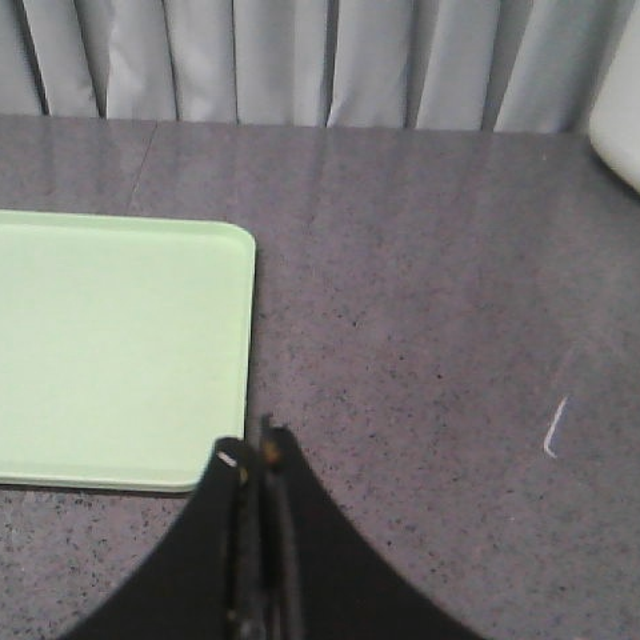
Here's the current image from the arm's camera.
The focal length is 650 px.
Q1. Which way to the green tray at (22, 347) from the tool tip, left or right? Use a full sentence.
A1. To line up with the green tray, the gripper must shift left.

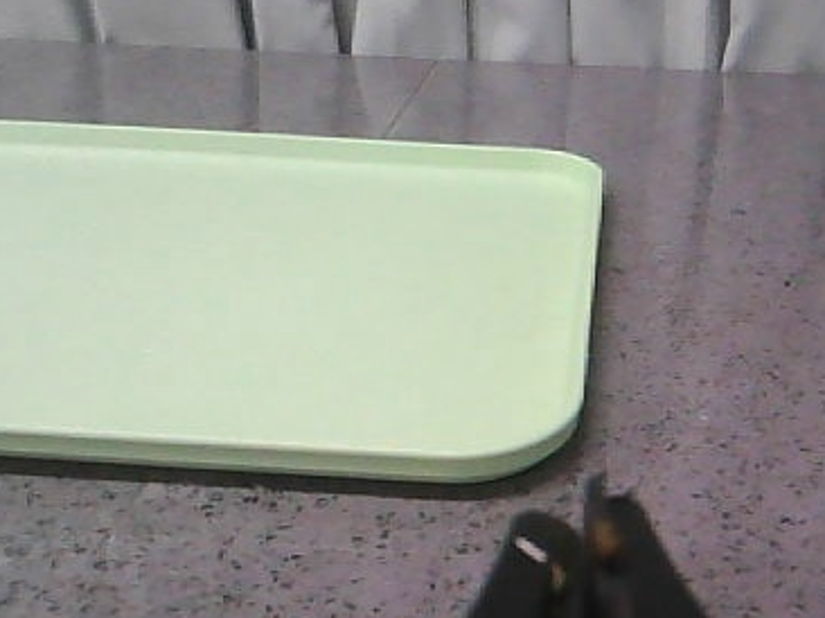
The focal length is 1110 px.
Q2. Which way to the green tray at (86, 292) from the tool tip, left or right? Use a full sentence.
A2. To line up with the green tray, the gripper must shift left.

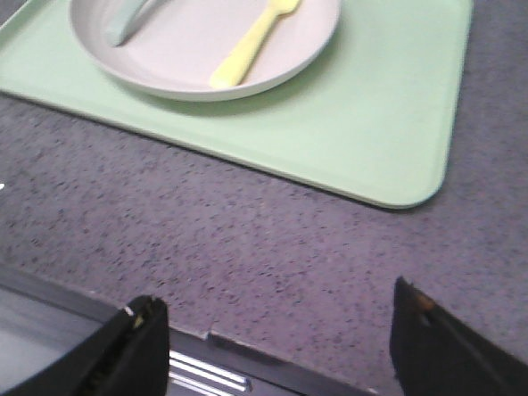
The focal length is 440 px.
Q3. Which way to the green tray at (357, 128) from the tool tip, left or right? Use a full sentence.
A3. To line up with the green tray, the gripper must shift right.

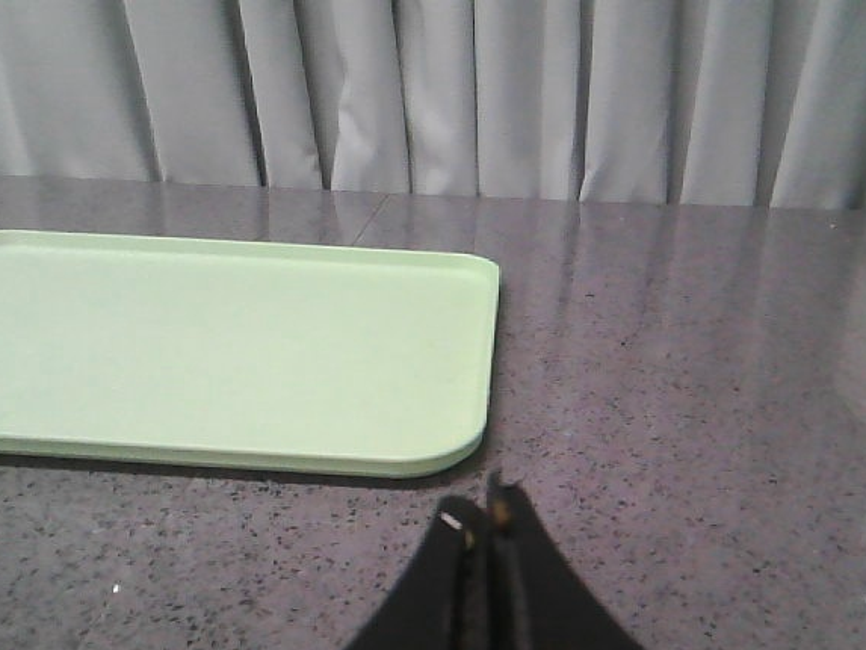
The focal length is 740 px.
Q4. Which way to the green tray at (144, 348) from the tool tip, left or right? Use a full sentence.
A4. To line up with the green tray, the gripper must shift left.

